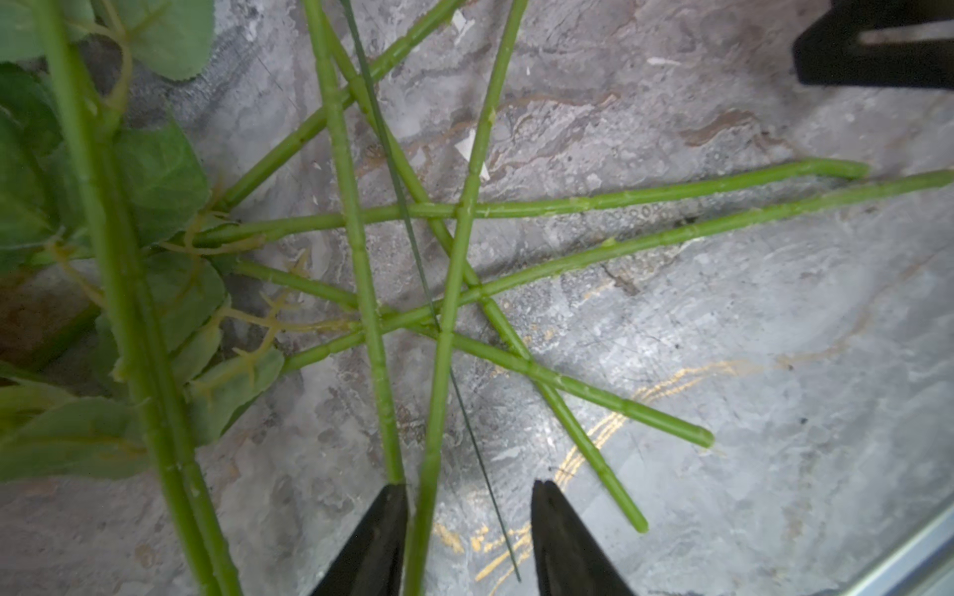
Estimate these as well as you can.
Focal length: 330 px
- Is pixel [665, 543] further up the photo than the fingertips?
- no
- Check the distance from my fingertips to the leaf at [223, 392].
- 83 millimetres
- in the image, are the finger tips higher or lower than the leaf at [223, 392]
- lower
